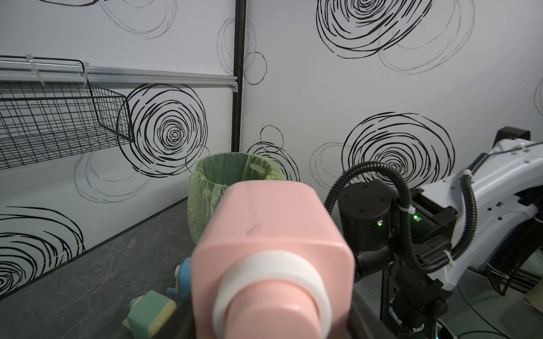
The vertical component of the pink sharpener near (272,270)'s offset from the gripper axis, in the wrist image, is 0.037 m up.
The estimated depth of the pink sharpener near (272,270) from the camera is 0.057 m.
